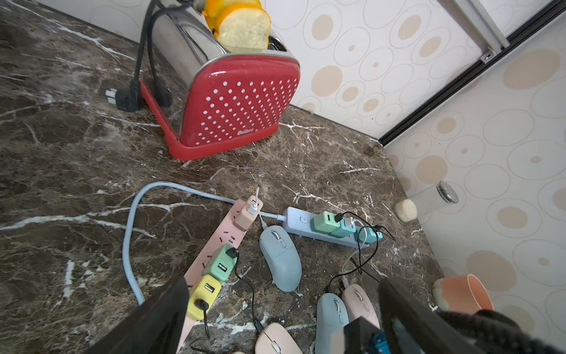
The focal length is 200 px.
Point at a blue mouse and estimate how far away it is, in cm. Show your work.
Pixel: (276, 244)
Edge pixels: (267, 264), (297, 252)
Apparent size = √((297 − 267)² + (264 − 252)²) = 32 px
Physical size ≈ 5.6 cm
Distance from the camera = focal length × physical size ÷ apparent size = 200 × 5.6 ÷ 32 = 35.0 cm
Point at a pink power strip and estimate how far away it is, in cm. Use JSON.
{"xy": [227, 234], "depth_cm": 32.2}
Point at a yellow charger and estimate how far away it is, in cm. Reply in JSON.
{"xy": [205, 290], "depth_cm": 23.1}
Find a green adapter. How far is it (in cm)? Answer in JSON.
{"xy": [221, 264], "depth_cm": 25.3}
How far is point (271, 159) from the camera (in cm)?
49.4
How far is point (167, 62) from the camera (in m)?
0.308
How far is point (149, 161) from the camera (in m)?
0.346
